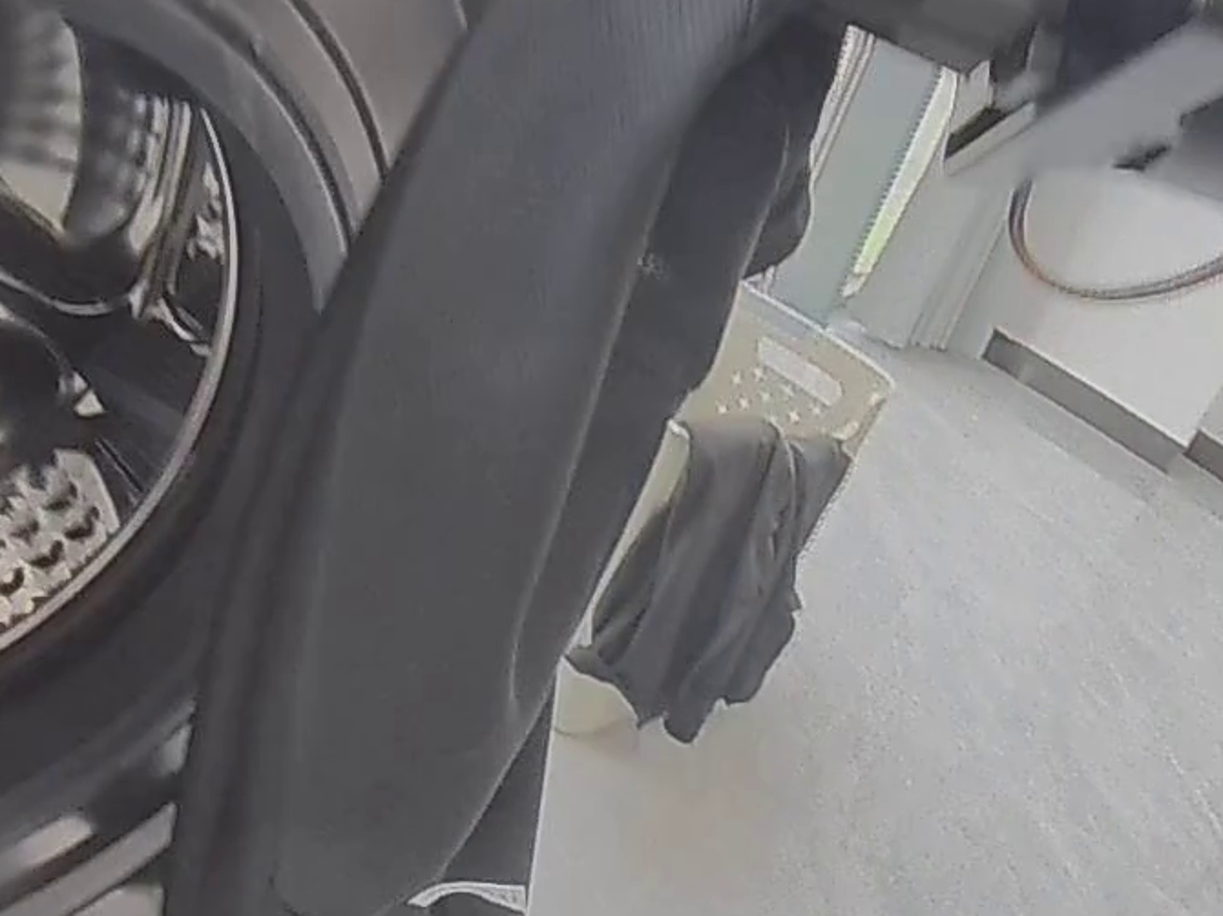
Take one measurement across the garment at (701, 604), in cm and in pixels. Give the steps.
Physical size ≈ 25.0 cm
Endpoints: (642, 720), (790, 435)
Apparent size = √((790 − 642)² + (720 − 435)²) = 321 px
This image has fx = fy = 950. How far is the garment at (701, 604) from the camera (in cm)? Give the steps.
Distance = focal length × physical size / apparent size = 950 × 25.0 / 321 = 74.0 cm
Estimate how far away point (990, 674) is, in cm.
118.4
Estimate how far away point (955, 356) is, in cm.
229.8
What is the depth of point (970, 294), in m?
2.197
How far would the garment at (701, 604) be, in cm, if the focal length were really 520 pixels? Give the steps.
Distance = focal length × physical size / apparent size = 520 × 25.0 / 321 = 40.5 cm
